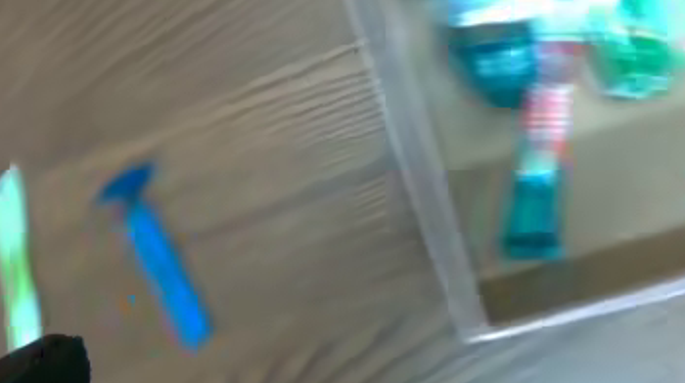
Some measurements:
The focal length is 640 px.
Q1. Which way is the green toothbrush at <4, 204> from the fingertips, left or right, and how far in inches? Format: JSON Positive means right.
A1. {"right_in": -9.7}

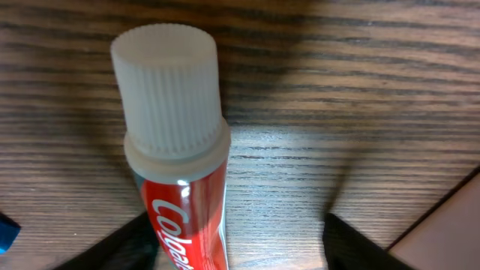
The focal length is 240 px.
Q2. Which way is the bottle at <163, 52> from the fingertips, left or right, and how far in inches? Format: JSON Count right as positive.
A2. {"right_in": -0.5}

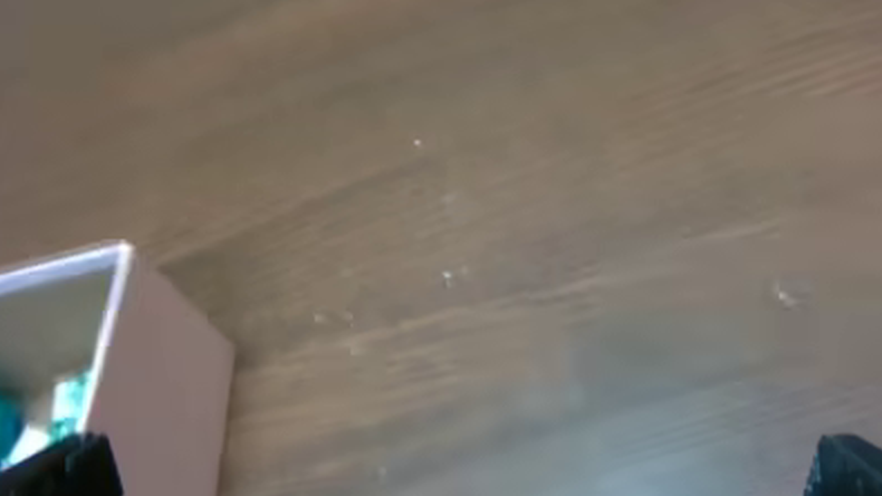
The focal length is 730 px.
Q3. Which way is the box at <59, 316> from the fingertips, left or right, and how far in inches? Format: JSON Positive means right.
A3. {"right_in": -8.0}

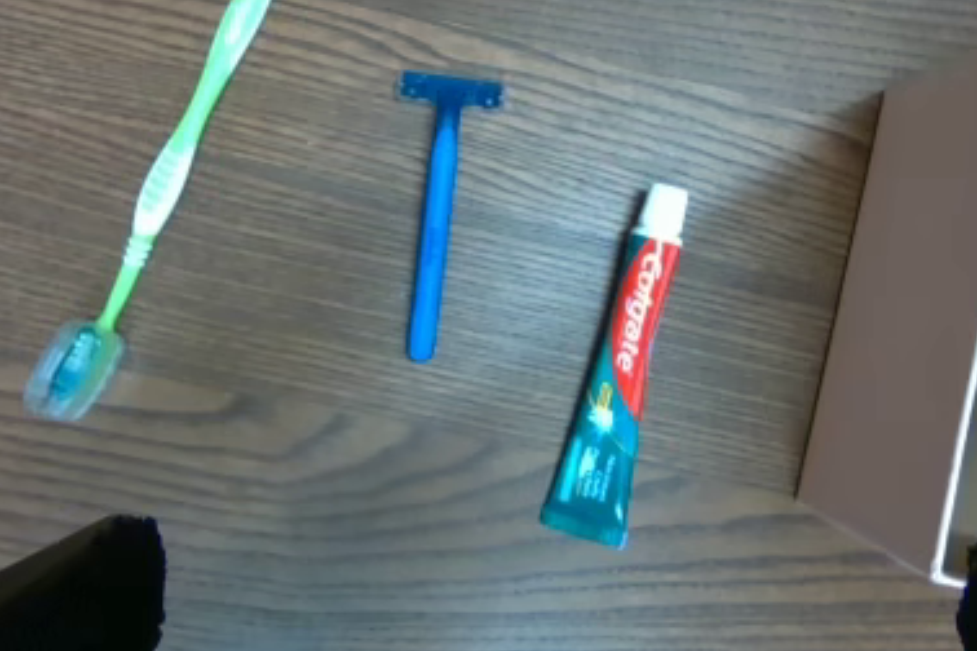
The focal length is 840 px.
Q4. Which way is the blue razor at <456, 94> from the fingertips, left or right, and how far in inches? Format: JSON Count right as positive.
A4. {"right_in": -1.6}

